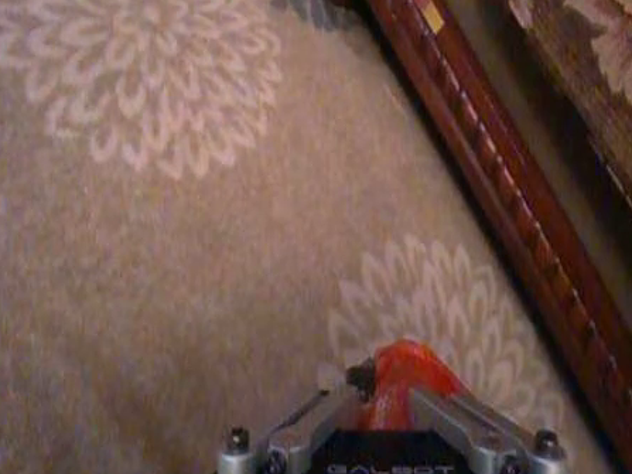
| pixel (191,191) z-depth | 510 millimeters. |
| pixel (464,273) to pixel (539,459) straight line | 585 millimeters. |
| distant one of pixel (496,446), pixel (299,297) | Pixel (299,297). |
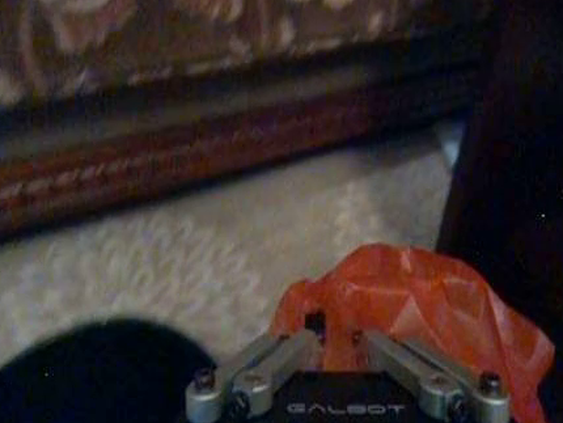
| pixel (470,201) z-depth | 604 millimeters. |
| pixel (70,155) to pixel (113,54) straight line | 191 millimeters. |
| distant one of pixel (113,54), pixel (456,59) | Pixel (456,59). |
